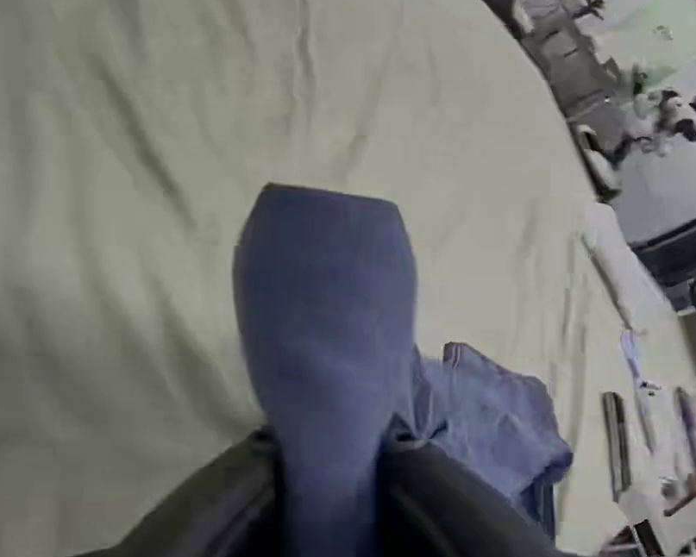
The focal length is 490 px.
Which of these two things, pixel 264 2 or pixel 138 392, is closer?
pixel 138 392

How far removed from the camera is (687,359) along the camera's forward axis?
275.2 centimetres

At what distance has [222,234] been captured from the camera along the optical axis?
261 mm

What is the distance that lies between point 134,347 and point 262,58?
23.6 cm

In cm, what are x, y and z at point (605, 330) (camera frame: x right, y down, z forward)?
(43.6, 10.2, 77.2)

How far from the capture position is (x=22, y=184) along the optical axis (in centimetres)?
17.6

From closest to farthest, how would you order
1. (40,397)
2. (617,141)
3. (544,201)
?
1. (40,397)
2. (544,201)
3. (617,141)

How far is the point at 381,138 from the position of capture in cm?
43.0

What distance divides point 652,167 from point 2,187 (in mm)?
5607

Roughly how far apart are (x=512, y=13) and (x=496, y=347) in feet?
14.617

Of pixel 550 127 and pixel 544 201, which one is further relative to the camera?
pixel 550 127

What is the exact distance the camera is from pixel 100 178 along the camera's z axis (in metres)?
0.207

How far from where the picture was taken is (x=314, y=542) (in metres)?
0.085

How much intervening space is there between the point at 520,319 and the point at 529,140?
1.442 feet

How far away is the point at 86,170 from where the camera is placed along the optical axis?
0.662 feet

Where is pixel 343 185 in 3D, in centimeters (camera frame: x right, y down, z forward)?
(-0.3, -6.9, 36.2)

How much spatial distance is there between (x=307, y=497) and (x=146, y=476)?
12.8 centimetres

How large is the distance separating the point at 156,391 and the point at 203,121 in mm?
159

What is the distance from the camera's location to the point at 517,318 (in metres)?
0.529

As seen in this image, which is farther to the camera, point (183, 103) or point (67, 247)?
point (183, 103)

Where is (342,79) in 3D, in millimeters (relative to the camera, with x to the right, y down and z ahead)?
(-4, -176, 410)

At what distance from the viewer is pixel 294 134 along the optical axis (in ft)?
1.101

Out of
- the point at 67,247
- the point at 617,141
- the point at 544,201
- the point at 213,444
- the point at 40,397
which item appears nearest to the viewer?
the point at 40,397
